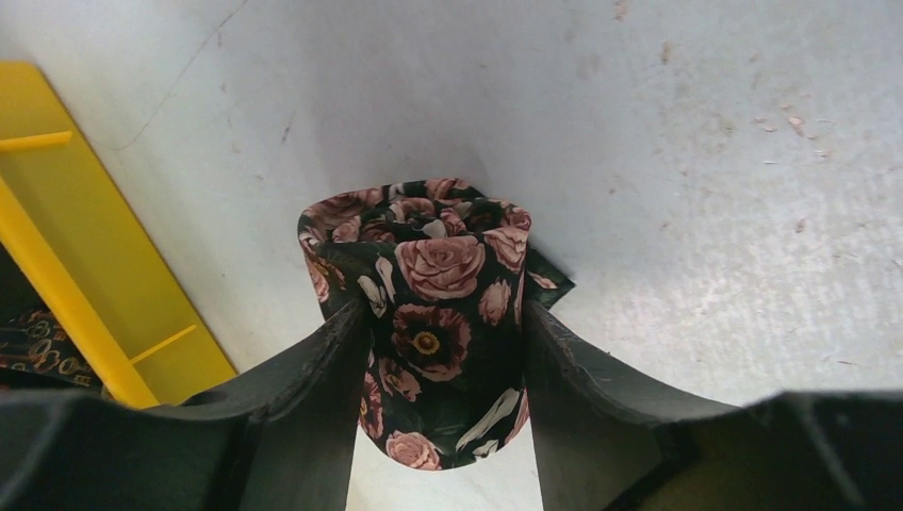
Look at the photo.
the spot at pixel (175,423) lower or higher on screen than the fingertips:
lower
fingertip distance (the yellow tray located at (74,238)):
8 inches
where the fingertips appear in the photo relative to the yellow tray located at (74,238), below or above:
below
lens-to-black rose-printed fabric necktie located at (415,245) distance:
5 inches
